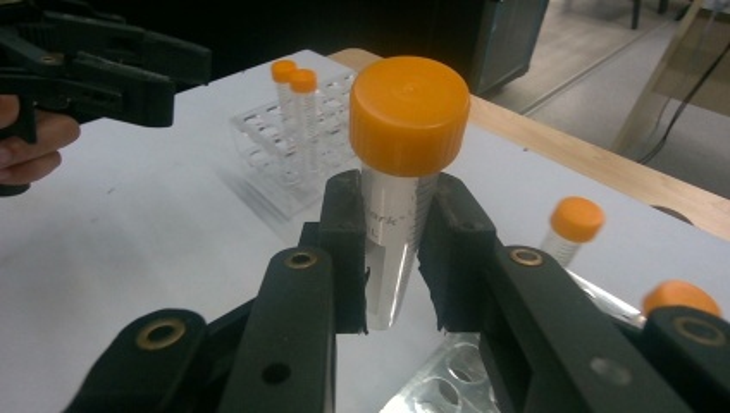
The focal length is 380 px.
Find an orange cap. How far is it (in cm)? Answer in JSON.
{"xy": [408, 93], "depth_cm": 6.5}
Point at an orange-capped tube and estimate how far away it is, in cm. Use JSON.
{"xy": [575, 219], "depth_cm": 16.9}
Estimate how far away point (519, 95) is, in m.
1.984
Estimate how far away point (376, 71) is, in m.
0.069
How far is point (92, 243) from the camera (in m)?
0.322
